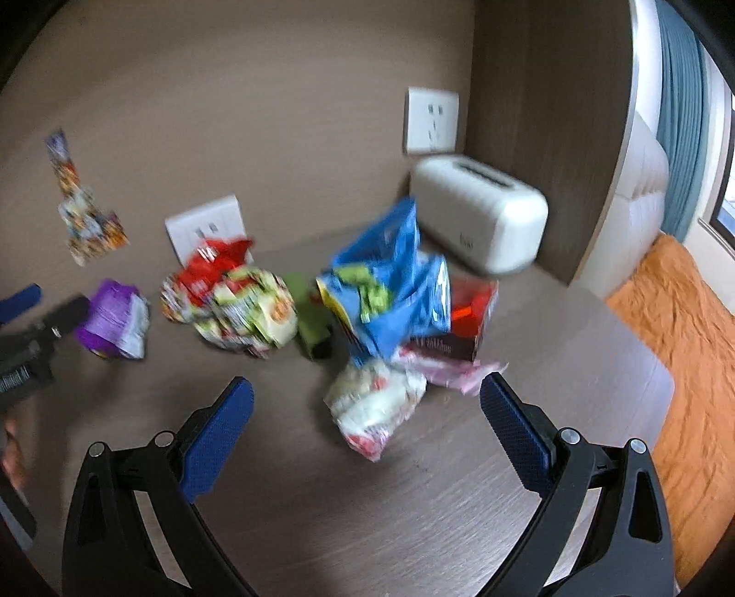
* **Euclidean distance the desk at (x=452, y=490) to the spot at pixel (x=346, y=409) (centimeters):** 9.0
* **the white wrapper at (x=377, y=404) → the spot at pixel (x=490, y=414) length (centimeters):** 7.6
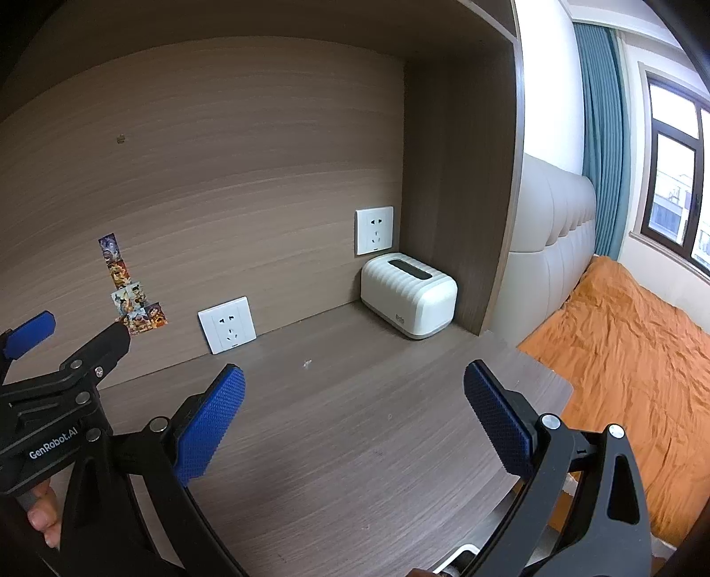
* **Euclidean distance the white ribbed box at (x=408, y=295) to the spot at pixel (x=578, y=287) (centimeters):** 129.4
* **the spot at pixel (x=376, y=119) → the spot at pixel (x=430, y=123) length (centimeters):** 9.5
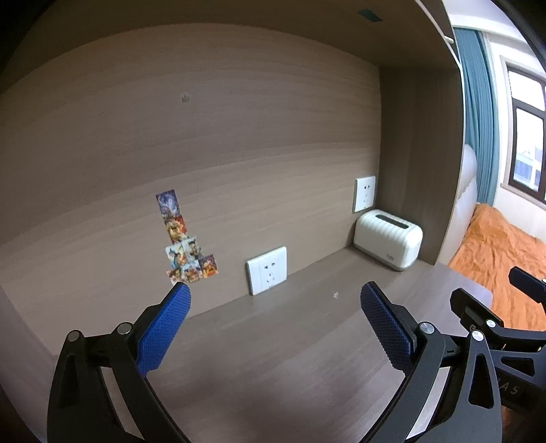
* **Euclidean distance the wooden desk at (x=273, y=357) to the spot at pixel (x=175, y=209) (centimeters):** 26.8
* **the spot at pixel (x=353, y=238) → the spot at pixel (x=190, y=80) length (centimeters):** 52.5
